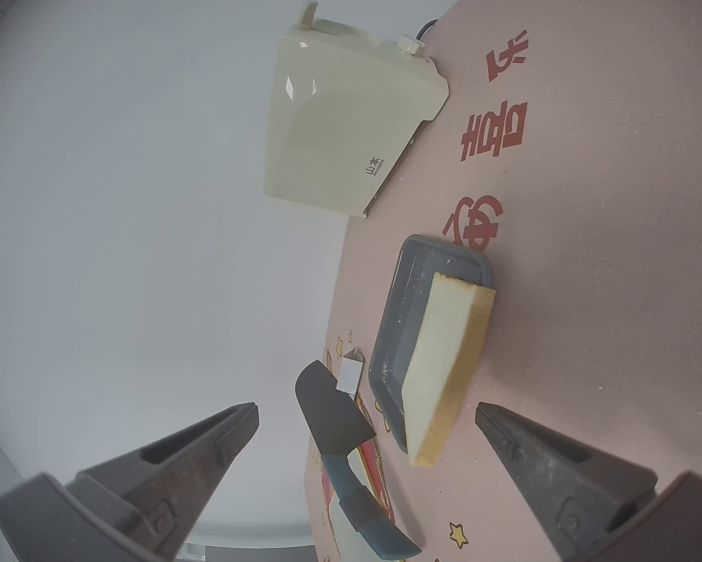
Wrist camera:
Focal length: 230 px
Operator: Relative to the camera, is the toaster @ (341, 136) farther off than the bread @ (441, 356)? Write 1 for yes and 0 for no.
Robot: 1
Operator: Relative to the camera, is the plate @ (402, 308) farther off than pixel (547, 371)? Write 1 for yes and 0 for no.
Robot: 1
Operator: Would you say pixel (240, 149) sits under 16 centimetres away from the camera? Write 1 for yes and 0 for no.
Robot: 0
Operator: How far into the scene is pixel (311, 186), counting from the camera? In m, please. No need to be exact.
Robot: Looks like 0.30 metres.
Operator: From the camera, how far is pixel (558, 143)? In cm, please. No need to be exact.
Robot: Approximately 8 centimetres.
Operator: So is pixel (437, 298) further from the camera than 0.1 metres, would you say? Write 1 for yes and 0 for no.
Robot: 1
